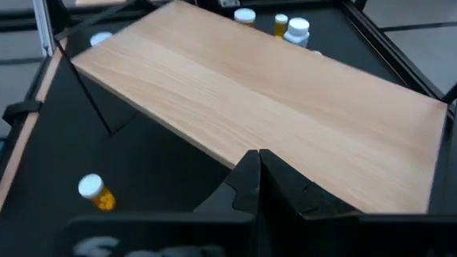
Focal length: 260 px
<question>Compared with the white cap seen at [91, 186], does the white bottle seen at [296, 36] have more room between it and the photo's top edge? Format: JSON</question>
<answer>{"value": "no"}</answer>
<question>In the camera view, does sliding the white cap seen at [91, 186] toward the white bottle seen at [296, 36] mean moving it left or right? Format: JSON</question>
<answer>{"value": "right"}</answer>
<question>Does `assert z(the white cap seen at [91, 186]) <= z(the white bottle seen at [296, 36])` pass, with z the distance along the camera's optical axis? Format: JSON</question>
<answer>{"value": "yes"}</answer>
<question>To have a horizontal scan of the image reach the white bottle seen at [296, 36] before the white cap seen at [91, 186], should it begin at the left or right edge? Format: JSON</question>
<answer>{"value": "right"}</answer>
